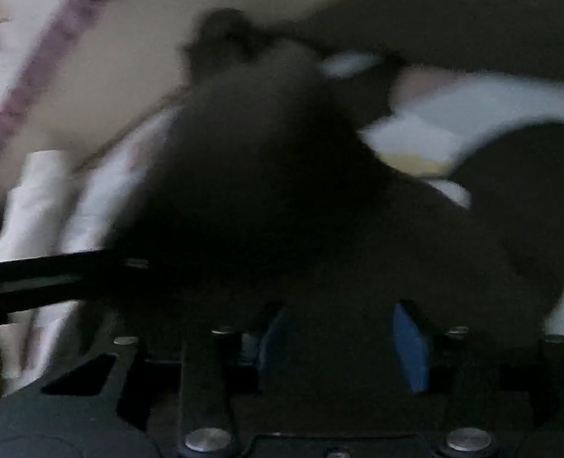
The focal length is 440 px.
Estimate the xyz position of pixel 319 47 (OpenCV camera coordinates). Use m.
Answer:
(0.033, -0.174, 0.395)

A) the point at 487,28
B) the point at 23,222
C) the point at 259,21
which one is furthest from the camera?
the point at 23,222

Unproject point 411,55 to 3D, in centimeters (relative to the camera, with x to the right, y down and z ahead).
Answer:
(9.6, -13.3, 30.3)

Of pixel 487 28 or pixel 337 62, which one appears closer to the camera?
pixel 487 28

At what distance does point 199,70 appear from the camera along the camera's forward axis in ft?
1.51

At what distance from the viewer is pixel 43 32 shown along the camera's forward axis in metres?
0.52

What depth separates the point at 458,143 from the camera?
0.25 meters

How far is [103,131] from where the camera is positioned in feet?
2.27

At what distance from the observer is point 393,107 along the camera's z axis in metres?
0.30

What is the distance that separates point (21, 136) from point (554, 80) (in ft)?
2.76

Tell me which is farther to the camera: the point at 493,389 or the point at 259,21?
the point at 259,21

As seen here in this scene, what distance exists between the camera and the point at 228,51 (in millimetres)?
426

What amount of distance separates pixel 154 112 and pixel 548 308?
59.5 cm

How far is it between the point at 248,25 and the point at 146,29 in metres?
0.19

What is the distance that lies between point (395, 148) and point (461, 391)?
235 millimetres

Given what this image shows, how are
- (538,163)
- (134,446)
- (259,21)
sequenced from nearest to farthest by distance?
(134,446)
(538,163)
(259,21)

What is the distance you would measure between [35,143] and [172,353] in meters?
0.81

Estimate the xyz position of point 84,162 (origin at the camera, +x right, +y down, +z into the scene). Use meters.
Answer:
(-0.377, -0.121, 0.763)

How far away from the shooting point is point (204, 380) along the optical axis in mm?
75

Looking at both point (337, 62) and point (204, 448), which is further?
point (337, 62)

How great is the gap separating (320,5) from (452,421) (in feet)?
1.67

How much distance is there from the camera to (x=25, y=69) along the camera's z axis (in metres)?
0.58

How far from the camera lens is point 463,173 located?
9.34 inches
